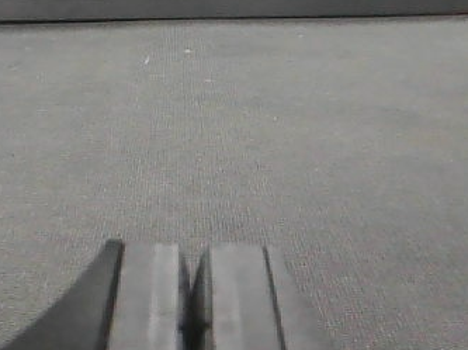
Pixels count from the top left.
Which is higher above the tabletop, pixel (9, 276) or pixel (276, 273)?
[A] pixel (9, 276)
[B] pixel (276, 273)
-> [B] pixel (276, 273)
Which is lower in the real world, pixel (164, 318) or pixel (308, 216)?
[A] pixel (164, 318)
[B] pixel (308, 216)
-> [B] pixel (308, 216)
